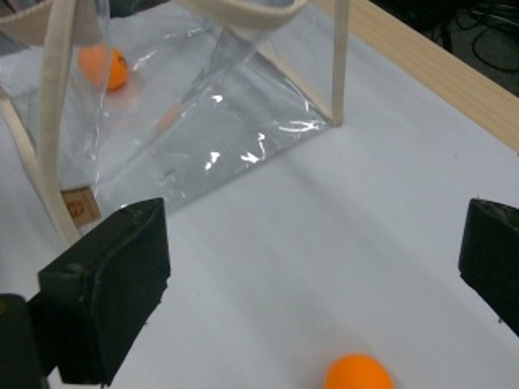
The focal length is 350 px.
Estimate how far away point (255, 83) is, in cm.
36.1
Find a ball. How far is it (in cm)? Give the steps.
Position in the image: (357, 371)
Edge pixels: (328, 371), (386, 371)
Apparent size = 386 - 328 = 58 px
Physical size ~ 3.2 cm
Distance = focal length * physical size / apparent size = 350 * 3.2 / 58 = 19.3 cm
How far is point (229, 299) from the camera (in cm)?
24.3
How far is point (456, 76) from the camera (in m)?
0.408
